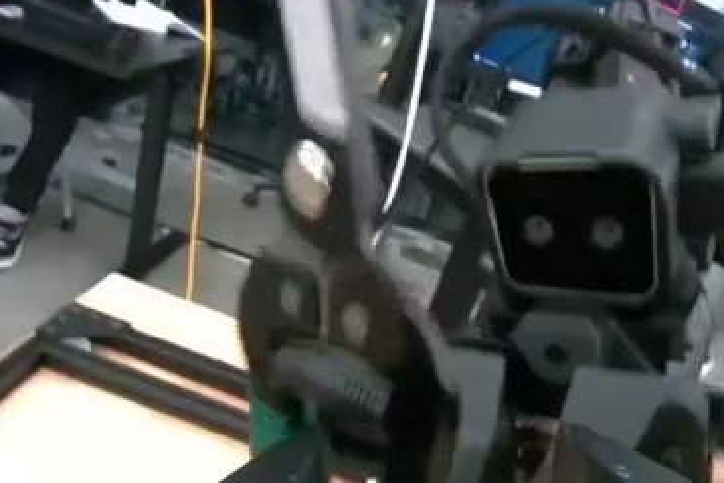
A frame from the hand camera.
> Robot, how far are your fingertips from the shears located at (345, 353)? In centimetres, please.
Roughly 2.4 cm
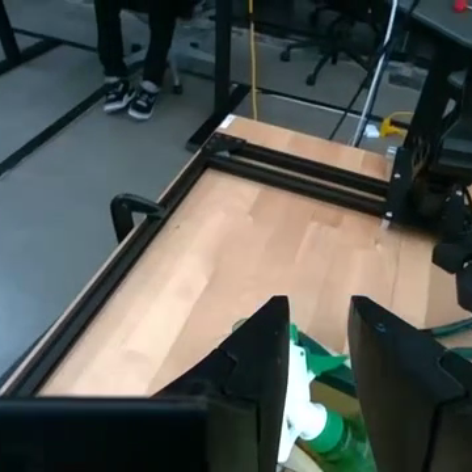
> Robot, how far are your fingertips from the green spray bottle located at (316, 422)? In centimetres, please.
Roughly 21.8 cm
